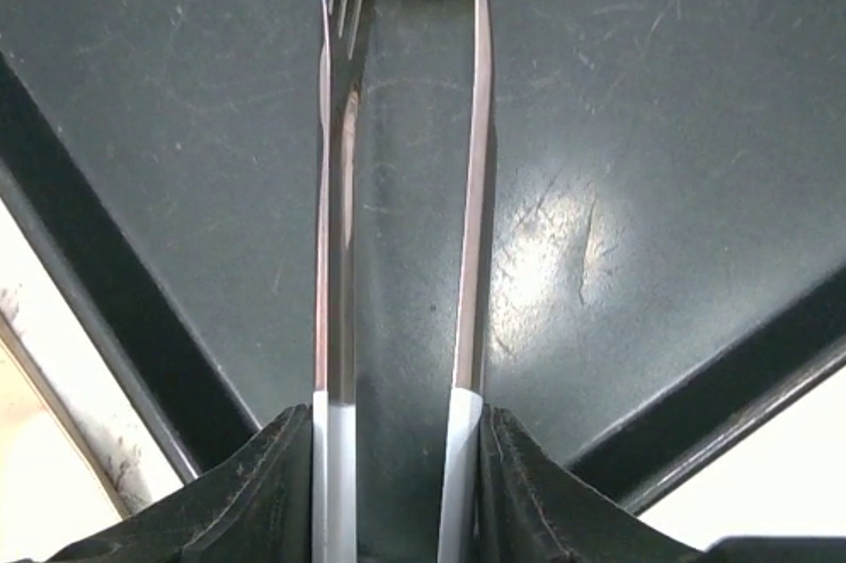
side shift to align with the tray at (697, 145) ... right: 8.0 cm
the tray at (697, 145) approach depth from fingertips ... 7.6 cm
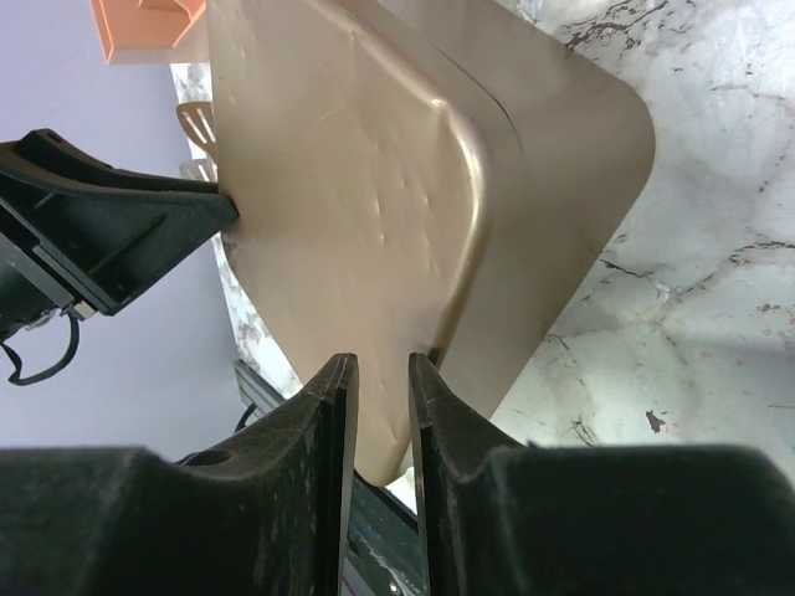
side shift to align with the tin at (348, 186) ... left: 1.1 cm
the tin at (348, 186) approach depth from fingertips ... 4.7 cm
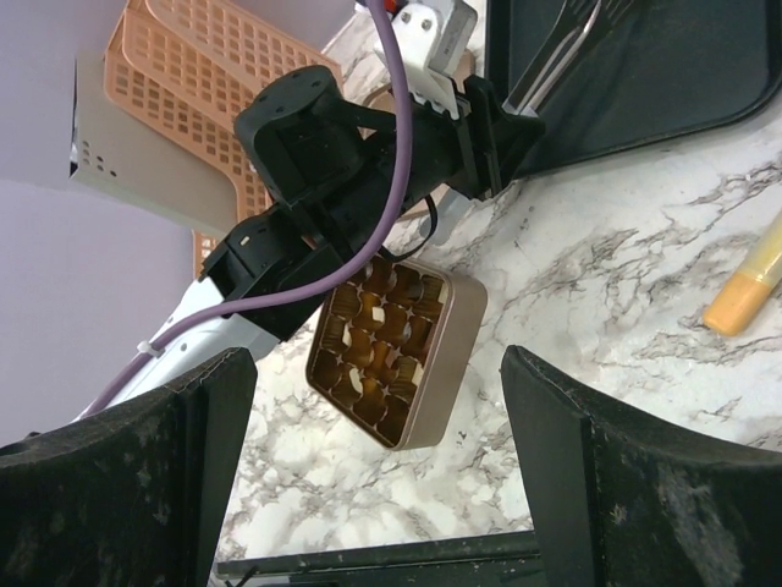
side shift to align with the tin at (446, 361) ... right: 5.6 cm
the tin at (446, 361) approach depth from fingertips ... 17.0 cm
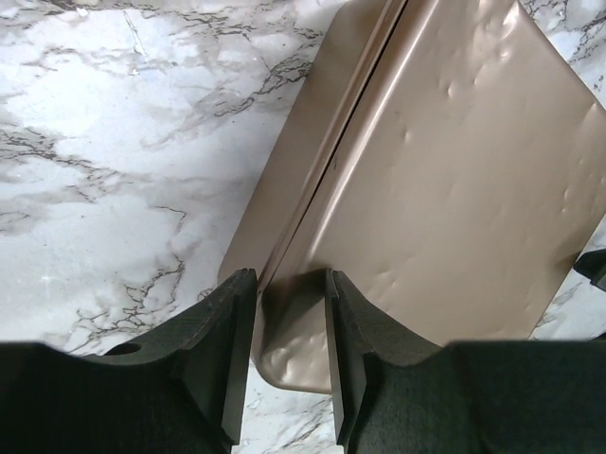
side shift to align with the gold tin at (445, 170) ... right: 6.5 cm
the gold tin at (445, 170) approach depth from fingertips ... 3.8 cm
